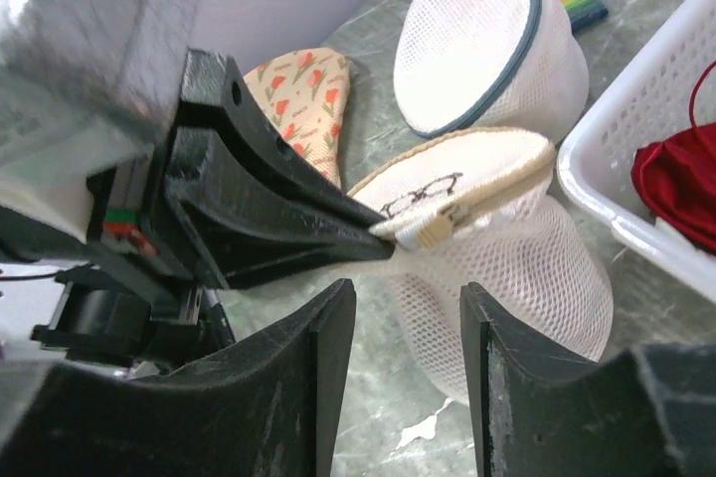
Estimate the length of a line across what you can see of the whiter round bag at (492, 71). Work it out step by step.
True size ~ 17.3 cm
Edge pixels: (394, 71), (587, 71)
Size in the image = 587 - 394 = 193 px
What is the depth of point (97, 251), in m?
0.119
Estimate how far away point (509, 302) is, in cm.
22.3
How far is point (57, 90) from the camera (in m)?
0.066
